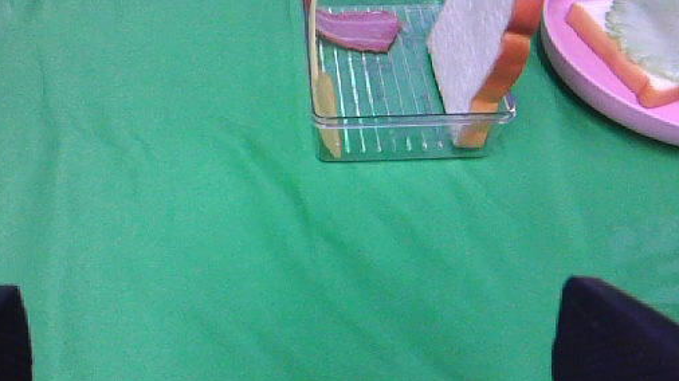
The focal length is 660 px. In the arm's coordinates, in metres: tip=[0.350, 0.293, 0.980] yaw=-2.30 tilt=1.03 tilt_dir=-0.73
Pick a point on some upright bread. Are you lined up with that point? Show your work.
Upright bread: at (483, 8)
Spot straight below the gripper: below the image
Gap right in the image: about 0.129 m
Gap up in the image: about 0.287 m
Image right, in the arm's axes = (cos(yaw), sin(yaw)) = (cos(-2.30), sin(-2.30)) = (-0.666, -0.746)
Image up, in the arm's axes = (-sin(yaw), cos(yaw)) = (0.746, -0.666)
Move = gap right * image right + gap up * image up = 0.129 * (-0.666, -0.746) + 0.287 * (0.746, -0.666) = (0.128, -0.287) m
Goal = tip + move = (0.350, 0.293) + (0.128, -0.287) = (0.478, 0.006) m
Length of the move = sqrt(0.128^2 + (-0.287)^2) = 0.314 m
Lined up (within 0.02 m)? 0.314 >= 0.02, so no
